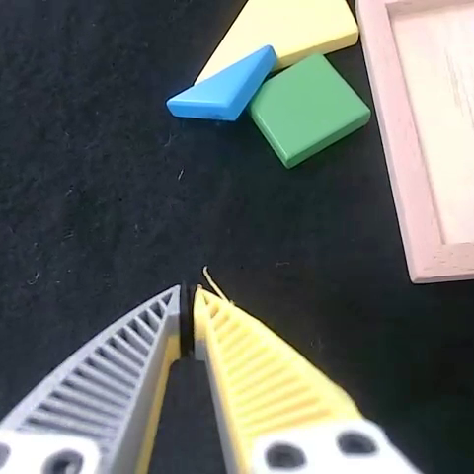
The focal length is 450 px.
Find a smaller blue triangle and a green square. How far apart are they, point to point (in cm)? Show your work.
Smaller blue triangle: at (218, 98), depth ≈ 17.2 cm
Green square: at (304, 109), depth ≈ 17.2 cm
Difference across the image ≈ 3.3 cm
Depth difference = 17.2 - 17.2 = 0.0 cm
Straight-line distance = sqrt(difference across the image^2 + depth difference^2) = sqrt(3.3^2 + 0.0^2) = 3.3 cm
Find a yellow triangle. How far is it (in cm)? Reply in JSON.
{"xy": [300, 29], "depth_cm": 18.4}
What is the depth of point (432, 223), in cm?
14.8
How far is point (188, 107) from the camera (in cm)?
17.9
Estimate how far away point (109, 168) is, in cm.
18.8
